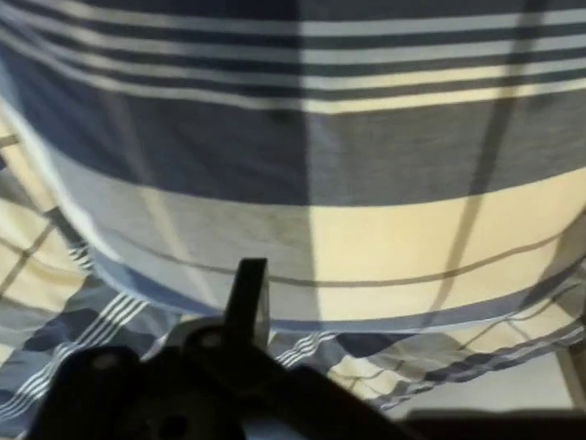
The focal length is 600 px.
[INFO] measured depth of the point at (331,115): 23 cm.
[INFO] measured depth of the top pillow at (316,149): 25 cm.
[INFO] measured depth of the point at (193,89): 22 cm.
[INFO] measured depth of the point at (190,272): 34 cm.
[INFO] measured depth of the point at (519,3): 19 cm.
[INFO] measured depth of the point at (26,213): 65 cm.
